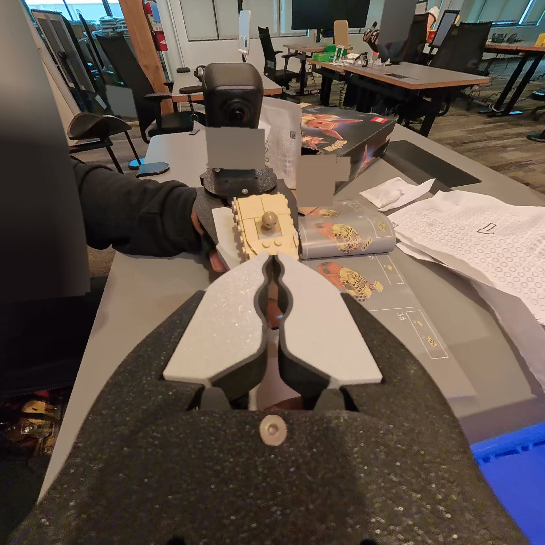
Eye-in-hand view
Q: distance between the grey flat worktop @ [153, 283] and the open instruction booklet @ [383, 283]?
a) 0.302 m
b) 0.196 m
a)
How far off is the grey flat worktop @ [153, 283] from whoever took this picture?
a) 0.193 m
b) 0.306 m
b)
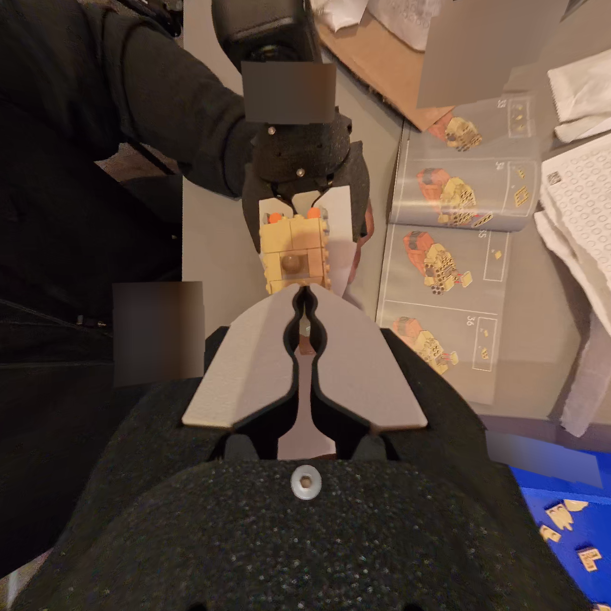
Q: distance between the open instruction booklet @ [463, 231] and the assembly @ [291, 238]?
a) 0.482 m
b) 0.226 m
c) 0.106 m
b)
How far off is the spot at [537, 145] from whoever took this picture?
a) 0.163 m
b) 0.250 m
b)
